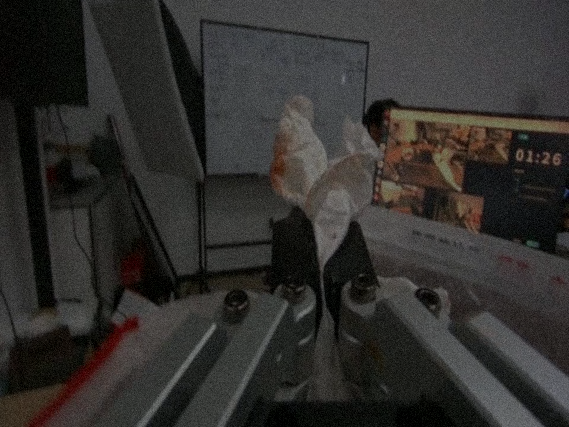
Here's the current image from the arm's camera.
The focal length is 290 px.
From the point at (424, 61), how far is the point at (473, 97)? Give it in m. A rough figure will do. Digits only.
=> 0.8
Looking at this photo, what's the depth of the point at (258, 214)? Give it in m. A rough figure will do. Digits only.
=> 2.9
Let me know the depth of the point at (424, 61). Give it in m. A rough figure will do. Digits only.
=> 3.1
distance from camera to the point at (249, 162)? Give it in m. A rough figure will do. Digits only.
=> 2.6
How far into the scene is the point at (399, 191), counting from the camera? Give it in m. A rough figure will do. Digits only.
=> 1.2
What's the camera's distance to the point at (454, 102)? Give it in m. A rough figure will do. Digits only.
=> 3.3
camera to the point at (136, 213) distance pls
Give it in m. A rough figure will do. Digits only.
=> 2.4
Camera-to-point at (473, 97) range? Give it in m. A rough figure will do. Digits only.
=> 3.4
